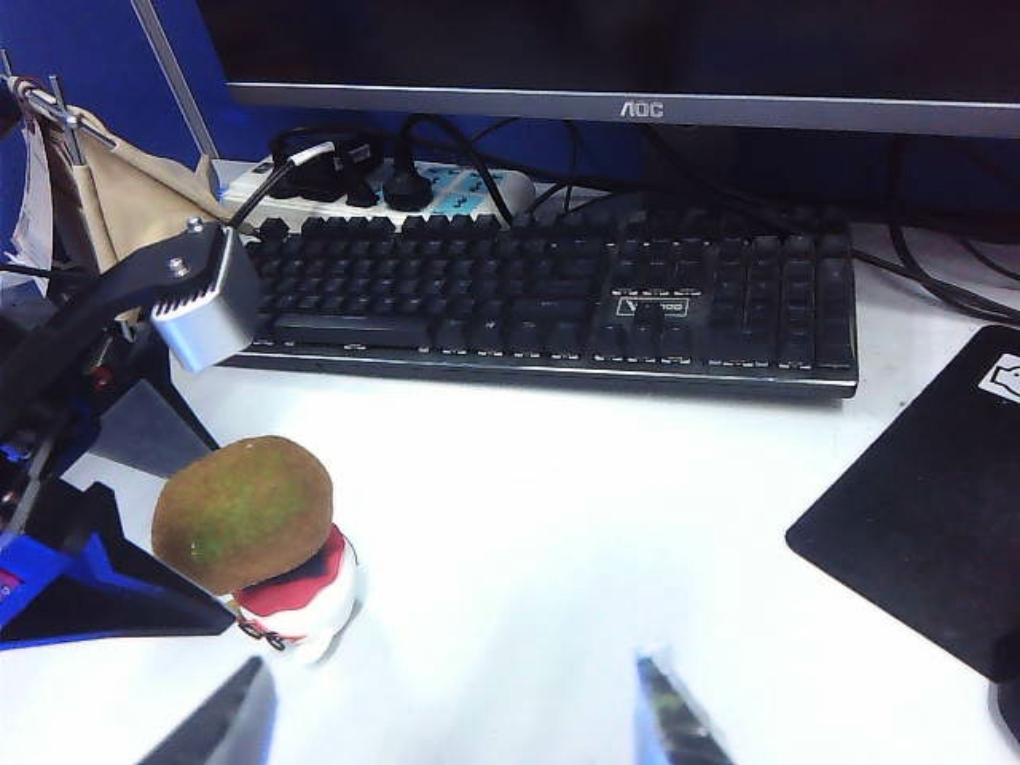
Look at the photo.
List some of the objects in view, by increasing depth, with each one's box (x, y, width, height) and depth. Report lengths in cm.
red and white figurine: [233, 524, 126, 139], 31.0 cm
computer monitor: [198, 0, 822, 137], 33.3 cm
black mouse pad: [786, 327, 234, 354], 34.1 cm
black keyboard: [226, 210, 631, 187], 43.1 cm
beige fabric bag: [38, 107, 192, 166], 49.8 cm
black power plug: [382, 142, 52, 70], 57.0 cm
black power plug: [338, 148, 40, 61], 59.1 cm
white power strip: [222, 159, 314, 71], 59.2 cm

